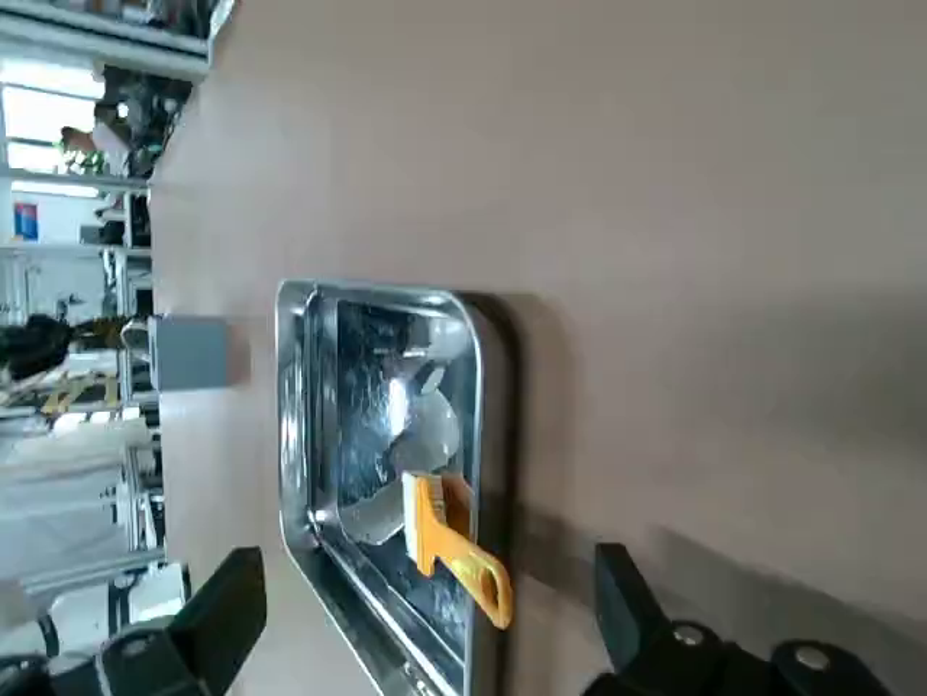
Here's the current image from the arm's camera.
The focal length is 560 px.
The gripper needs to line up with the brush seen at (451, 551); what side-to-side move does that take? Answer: right 3 mm
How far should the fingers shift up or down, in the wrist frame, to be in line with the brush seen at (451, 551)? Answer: down 28 mm
